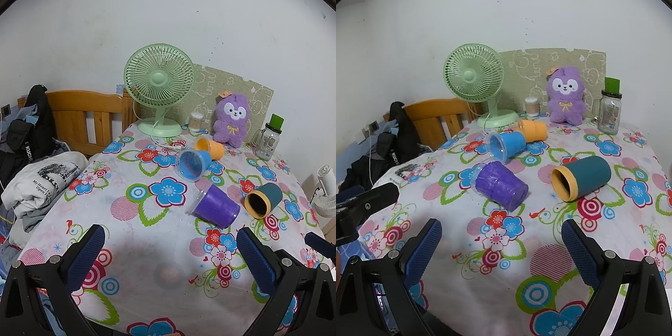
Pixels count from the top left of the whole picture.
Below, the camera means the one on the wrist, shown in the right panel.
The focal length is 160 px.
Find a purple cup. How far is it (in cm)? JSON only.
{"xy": [501, 185], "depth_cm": 25.0}
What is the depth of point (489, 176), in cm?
26.0
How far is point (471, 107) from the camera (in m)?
0.693
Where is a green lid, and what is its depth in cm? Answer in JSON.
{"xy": [612, 85], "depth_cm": 33.2}
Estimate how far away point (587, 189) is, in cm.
24.2
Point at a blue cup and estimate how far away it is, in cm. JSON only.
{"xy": [506, 146], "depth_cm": 35.2}
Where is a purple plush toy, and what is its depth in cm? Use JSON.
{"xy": [565, 95], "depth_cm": 45.9}
